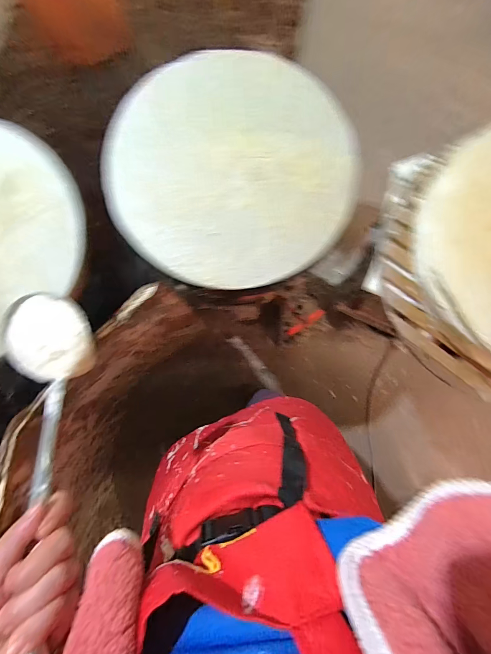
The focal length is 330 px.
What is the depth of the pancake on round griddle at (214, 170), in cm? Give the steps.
Opposite edges: (100, 170), (361, 170)
Physical size ≈ 40.2 cm
Size in the image = 361 - 100 = 261 px
Depth = focal length · physical size / size in the image = 330 · 40.2 / 261 = 50.8 cm
